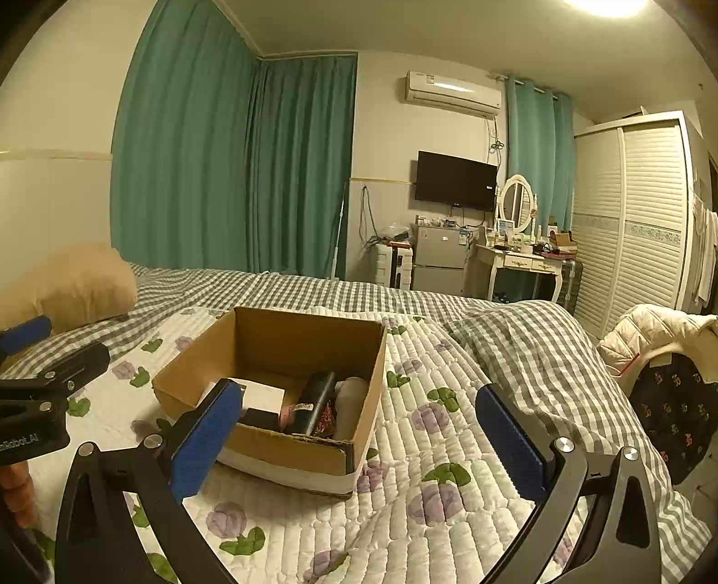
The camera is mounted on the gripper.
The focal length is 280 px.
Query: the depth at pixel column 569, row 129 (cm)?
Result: 195.8 centimeters
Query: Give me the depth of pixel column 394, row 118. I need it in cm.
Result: 217.0 centimeters
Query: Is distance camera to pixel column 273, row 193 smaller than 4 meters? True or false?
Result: True
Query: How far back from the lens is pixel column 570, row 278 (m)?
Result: 2.002 meters
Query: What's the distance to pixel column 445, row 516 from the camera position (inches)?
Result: 5.7 inches
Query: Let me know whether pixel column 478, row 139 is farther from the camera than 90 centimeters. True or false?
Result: True
